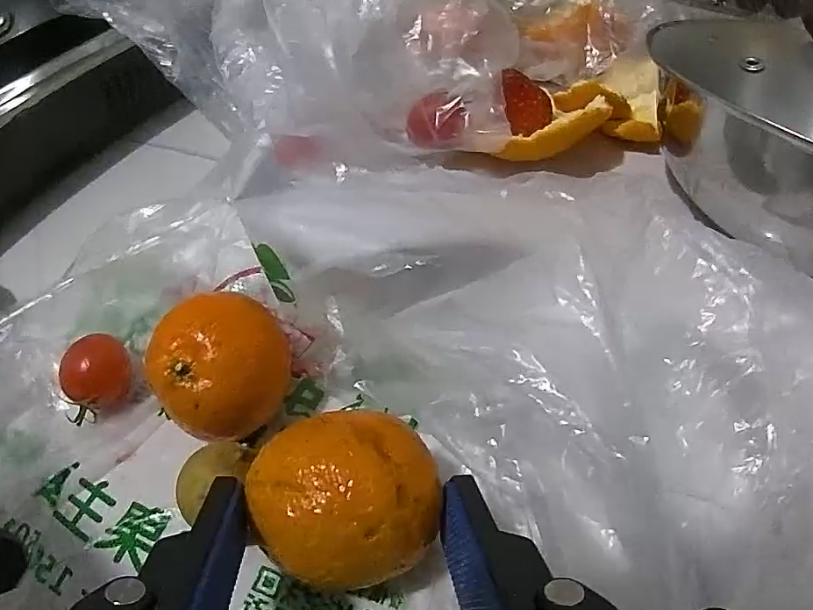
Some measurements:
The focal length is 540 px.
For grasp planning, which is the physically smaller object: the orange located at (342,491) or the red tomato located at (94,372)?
red tomato
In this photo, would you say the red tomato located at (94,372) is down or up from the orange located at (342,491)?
up
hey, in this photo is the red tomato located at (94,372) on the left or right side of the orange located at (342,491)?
left
